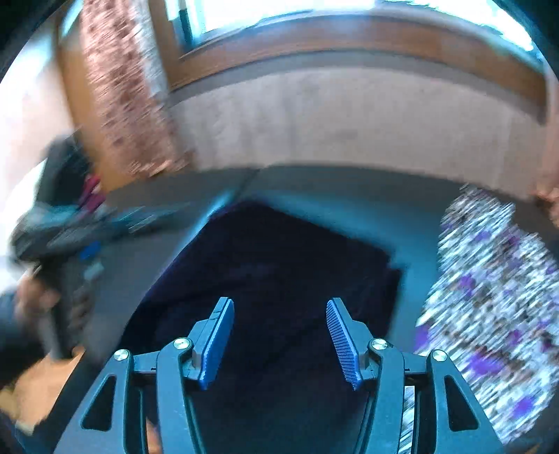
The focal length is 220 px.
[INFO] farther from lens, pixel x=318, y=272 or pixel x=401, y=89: pixel x=401, y=89
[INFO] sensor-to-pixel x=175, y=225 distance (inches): 16.0
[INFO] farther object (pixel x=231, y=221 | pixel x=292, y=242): pixel x=231, y=221
